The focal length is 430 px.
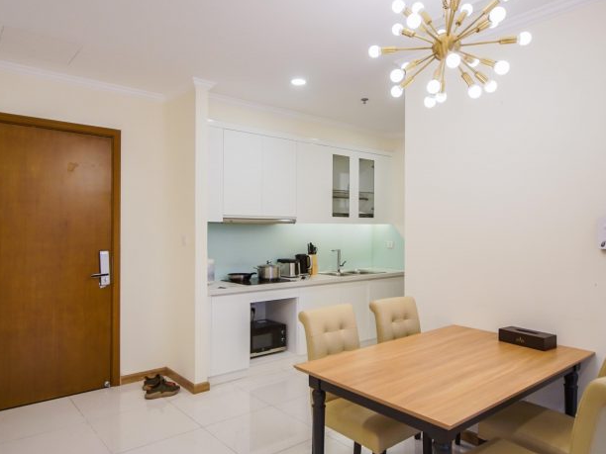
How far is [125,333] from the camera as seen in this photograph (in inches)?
151

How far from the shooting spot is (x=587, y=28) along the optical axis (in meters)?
2.37

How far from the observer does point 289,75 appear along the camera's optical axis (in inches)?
140

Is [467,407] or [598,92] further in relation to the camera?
[598,92]

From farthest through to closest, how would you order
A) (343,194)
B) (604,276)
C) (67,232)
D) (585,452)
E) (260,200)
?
(343,194) → (260,200) → (67,232) → (604,276) → (585,452)

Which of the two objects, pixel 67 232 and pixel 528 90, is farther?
pixel 67 232

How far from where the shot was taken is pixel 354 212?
5263 mm

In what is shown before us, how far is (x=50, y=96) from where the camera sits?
3454mm

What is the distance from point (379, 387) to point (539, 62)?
2087 mm

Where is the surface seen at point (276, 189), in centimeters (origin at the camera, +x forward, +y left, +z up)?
(446, 28, 39)

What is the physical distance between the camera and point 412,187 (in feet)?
10.5

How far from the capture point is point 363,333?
5.07m

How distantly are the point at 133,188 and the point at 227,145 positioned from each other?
95cm

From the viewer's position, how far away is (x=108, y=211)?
3.76 meters

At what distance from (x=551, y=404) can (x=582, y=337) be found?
44 cm

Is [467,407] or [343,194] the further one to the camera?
[343,194]

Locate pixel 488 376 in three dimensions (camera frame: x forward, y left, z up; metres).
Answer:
(1.95, -0.83, -0.67)

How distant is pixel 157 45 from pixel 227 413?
2.75 metres

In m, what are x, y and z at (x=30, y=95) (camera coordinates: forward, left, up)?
(3.35, 2.17, 1.05)

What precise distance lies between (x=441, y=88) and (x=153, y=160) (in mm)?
2920

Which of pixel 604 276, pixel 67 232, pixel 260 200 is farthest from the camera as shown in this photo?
pixel 260 200

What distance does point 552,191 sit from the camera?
2.51m

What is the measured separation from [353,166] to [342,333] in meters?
3.01
